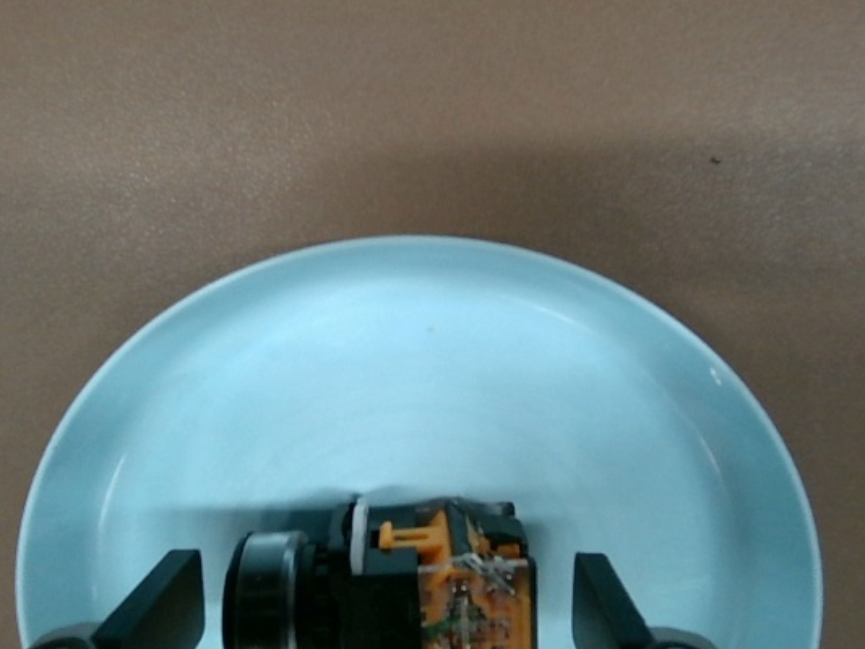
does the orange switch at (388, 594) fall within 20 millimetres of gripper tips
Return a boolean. False
